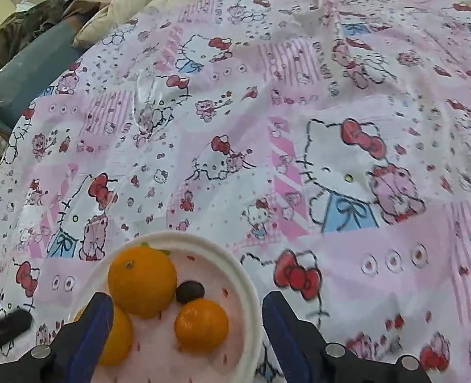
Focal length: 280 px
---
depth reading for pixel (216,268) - 22.9 cm.
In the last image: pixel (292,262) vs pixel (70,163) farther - Pixel (70,163).
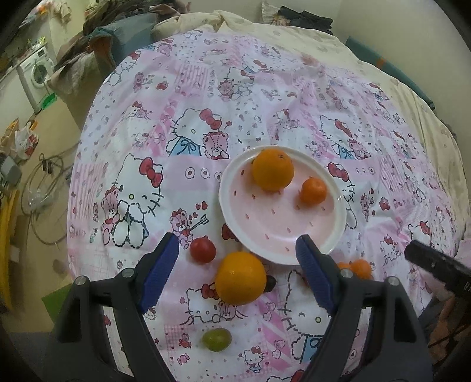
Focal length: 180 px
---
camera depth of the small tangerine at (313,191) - 25.6 cm.
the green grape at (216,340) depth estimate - 14.3 cm.
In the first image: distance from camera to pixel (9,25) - 51.8 cm.
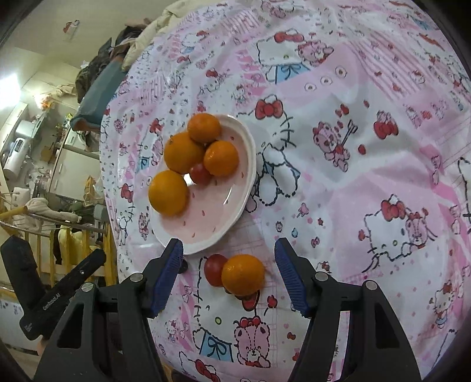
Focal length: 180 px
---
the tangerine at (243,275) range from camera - 15.3 cm.
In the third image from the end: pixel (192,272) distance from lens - 23.9 cm.
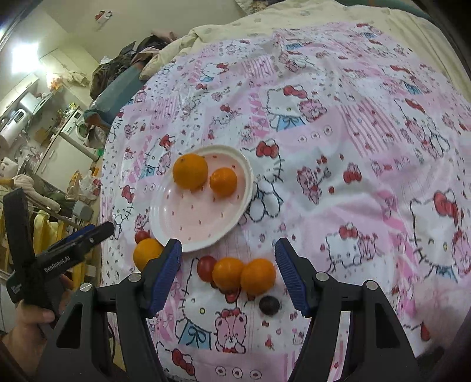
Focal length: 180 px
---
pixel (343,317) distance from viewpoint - 13.3 cm.
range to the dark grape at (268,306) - 17.2 cm.
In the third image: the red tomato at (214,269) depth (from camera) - 18.4 cm.
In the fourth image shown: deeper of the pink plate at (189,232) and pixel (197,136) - Pixel (197,136).
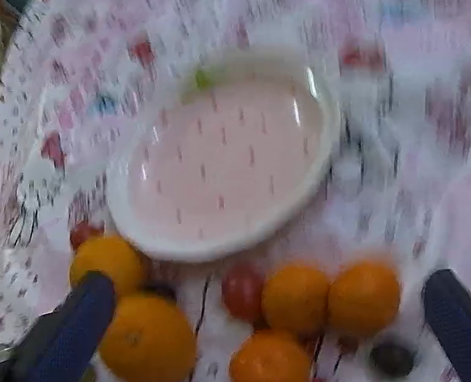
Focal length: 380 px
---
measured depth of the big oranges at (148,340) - 20.7 cm.
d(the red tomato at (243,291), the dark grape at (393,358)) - 9.5 cm.
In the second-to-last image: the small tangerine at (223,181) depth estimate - 26.8 cm.
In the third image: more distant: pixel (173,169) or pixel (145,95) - Pixel (145,95).
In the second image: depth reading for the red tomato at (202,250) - 20.0 cm.
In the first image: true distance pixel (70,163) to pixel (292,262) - 37.1 cm.
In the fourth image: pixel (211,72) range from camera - 50.0 cm.
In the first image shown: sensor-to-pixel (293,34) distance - 38.3 cm.
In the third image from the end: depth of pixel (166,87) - 40.6 cm.
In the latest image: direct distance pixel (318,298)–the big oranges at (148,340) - 10.1 cm.
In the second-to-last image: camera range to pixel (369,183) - 18.4 cm.
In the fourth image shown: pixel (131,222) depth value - 35.0 cm.
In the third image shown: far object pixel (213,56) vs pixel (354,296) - Pixel (213,56).
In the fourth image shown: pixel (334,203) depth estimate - 20.8 cm.
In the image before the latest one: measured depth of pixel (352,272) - 15.2 cm.
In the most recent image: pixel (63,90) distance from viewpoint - 44.2 cm.
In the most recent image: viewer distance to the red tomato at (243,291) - 22.2 cm.
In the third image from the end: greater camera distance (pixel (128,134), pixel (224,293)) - Pixel (128,134).
